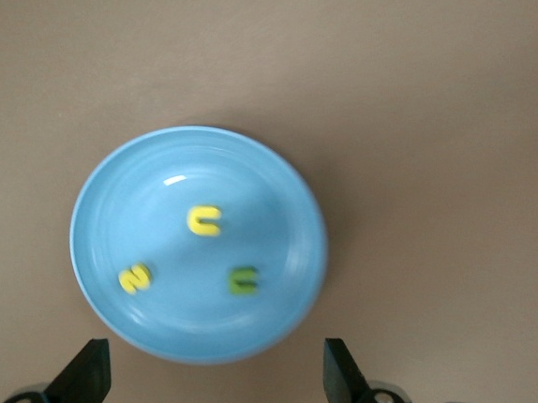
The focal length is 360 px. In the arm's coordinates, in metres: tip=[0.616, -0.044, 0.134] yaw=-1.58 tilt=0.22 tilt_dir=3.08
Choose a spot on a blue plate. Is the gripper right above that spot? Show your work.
Blue plate: pixel (219, 336)
Spot straight below the gripper: (229, 234)
Gap right in the image: about -0.011 m
Gap up in the image: about -0.089 m
Image right, in the arm's axes = (cos(yaw), sin(yaw)) = (cos(-1.58), sin(-1.58)) = (-0.009, -1.000)
Image up, in the arm's axes = (-sin(yaw), cos(yaw)) = (1.000, -0.009)
Move = gap right * image right + gap up * image up = -0.011 * (-0.009, -1.000) + (-0.089) * (1.000, -0.009) = (-0.089, 0.012) m
Target = tip + move = (0.616, -0.044) + (-0.089, 0.012) = (0.527, -0.032) m
Length of the move = sqrt((-0.089)^2 + 0.012^2) = 0.090 m
Lined up (within 0.02 m)? 0.090 >= 0.02, so no
